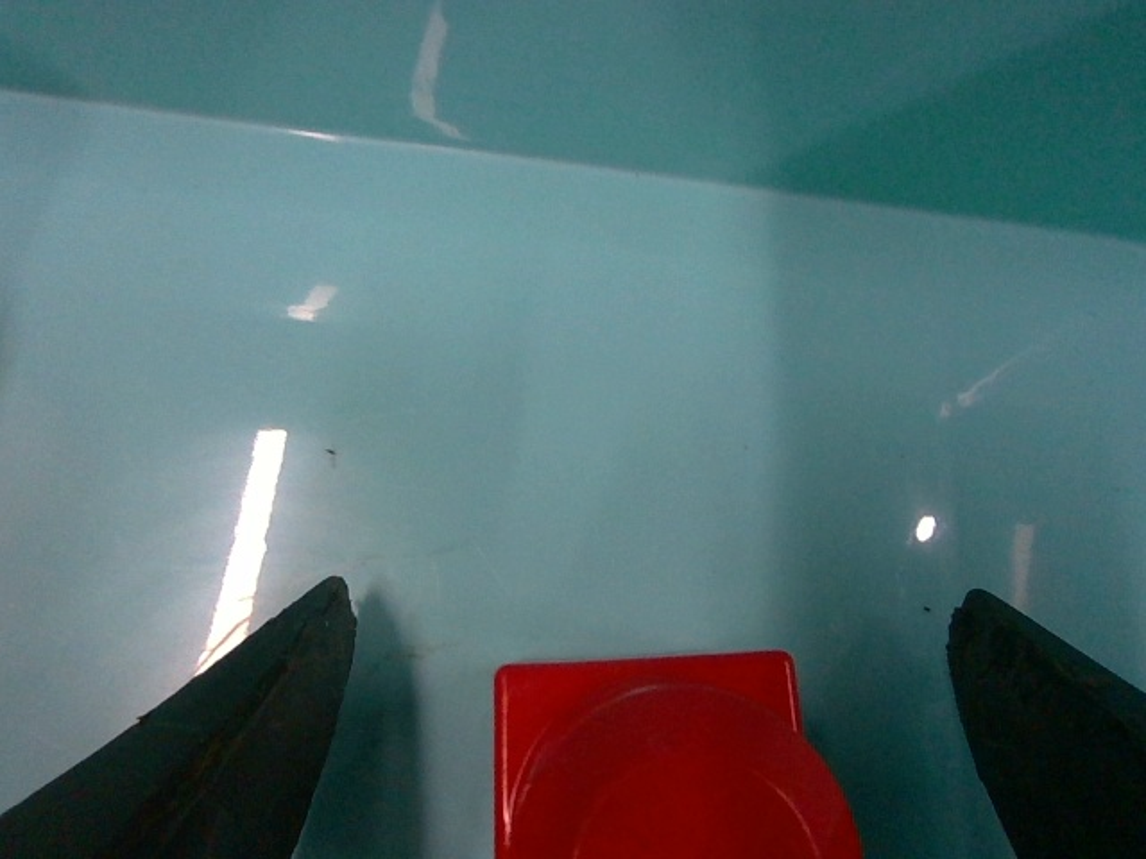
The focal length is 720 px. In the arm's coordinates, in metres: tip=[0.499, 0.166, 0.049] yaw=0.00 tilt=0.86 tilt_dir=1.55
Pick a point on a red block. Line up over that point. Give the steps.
Red block: at (654, 763)
Going straight down, the gripper lands at: (647, 613)
Gap right in the image ≈ -0.003 m
Gap up in the image ≈ -0.018 m
Image right, in the arm's axes = (cos(yaw), sin(yaw)) = (cos(0.00), sin(0.00)) = (1.000, 0.000)
Image up, in the arm's axes = (-sin(yaw), cos(yaw)) = (0.000, 1.000)
Move = gap right · image right + gap up · image up = -0.003 · (1.000, 0.000) + (-0.018) · (0.000, 1.000) = (-0.003, -0.018) m
Target = tip + move = (0.499, 0.166) + (-0.003, -0.018) = (0.496, 0.148) m
Length of the move = √((-0.003)² + (-0.018)²) = 0.018 m
Lined up before the move (within 0.02 m)? 0.018 < 0.02, so yes
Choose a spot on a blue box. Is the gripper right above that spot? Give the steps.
Blue box: at (575, 360)
Going straight down, the gripper lands at: (647, 613)
Gap right in the image ≈ -0.011 m
Gap up in the image ≈ 0.039 m
Image right, in the arm's axes = (cos(yaw), sin(yaw)) = (cos(0.00), sin(0.00)) = (1.000, 0.000)
Image up, in the arm's axes = (-sin(yaw), cos(yaw)) = (0.000, 1.000)
Move = gap right · image right + gap up · image up = -0.011 · (1.000, 0.000) + 0.039 · (0.000, 1.000) = (-0.011, 0.039) m
Target = tip + move = (0.499, 0.166) + (-0.011, 0.039) = (0.488, 0.205) m
Length of the move = √((-0.011)² + 0.039²) = 0.041 m
Lined up (within 0.02 m)? 0.041 ≥ 0.02, so no
